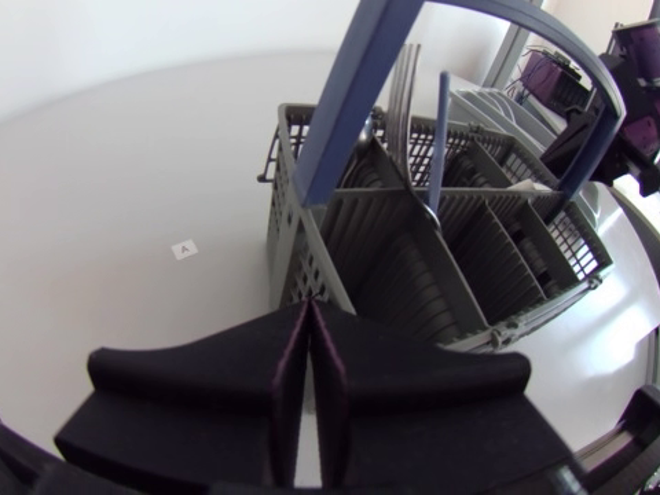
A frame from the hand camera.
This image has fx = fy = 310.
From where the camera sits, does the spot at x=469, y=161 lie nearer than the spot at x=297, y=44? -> yep
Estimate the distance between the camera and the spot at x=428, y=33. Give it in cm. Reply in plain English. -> Depth: 77.1 cm.
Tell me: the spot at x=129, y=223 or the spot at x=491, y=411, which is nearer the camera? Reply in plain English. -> The spot at x=491, y=411 sits closer.
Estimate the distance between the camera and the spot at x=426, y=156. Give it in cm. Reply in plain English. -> Its depth is about 21.8 cm.
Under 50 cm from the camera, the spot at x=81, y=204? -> yep
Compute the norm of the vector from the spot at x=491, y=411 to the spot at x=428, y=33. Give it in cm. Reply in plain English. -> roughly 104.3 cm
